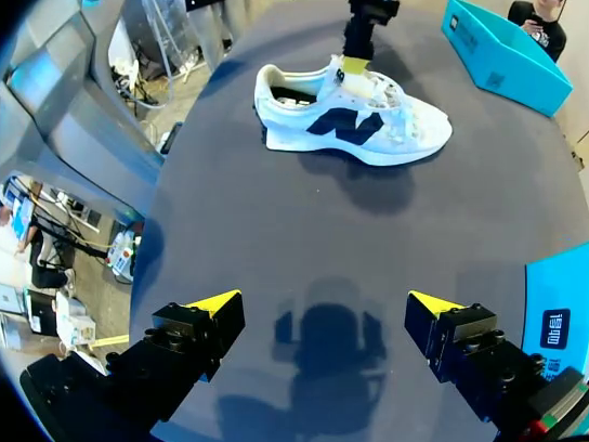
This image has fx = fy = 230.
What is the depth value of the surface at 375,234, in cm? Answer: 27.7 centimeters.
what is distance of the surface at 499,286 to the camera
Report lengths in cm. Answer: 21.6 centimeters.
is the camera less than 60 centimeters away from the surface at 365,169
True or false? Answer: True.
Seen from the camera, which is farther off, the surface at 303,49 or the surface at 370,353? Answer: The surface at 303,49.
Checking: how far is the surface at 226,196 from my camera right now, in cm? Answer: 33.4 centimeters.
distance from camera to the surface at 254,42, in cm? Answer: 49.0 centimeters.
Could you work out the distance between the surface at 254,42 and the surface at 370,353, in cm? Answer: 73.8 centimeters.
